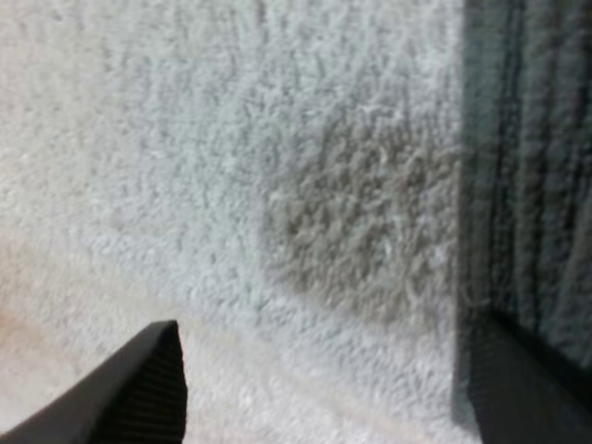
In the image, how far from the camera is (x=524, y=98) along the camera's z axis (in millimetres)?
103

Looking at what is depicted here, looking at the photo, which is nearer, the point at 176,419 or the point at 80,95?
the point at 176,419

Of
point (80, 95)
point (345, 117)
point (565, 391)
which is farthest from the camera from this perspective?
point (80, 95)

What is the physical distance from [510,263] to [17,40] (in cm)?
15.5

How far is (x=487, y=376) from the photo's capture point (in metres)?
0.115

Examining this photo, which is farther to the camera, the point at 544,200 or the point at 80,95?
the point at 80,95

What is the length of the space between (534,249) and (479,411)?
0.036m

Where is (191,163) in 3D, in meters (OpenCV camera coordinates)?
(-0.030, -0.018, 0.154)

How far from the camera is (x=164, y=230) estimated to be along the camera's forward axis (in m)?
0.172

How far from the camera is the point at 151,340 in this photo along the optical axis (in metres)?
0.099

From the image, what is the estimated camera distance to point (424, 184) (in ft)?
0.389

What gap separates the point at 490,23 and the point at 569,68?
1.6 centimetres

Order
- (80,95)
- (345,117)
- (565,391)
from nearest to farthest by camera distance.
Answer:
(565,391) → (345,117) → (80,95)

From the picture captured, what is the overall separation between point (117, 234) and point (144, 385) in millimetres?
105

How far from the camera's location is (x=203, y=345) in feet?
0.599

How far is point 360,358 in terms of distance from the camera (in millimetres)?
147

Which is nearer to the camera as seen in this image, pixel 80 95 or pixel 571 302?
pixel 571 302

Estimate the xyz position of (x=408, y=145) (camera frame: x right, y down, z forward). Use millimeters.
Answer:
(22, -18, 117)

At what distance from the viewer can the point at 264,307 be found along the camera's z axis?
0.160 metres

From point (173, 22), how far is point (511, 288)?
98mm

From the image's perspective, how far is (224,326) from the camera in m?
0.174

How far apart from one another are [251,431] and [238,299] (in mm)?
51

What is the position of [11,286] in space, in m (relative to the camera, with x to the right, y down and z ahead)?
(-0.123, 0.023, 0.239)
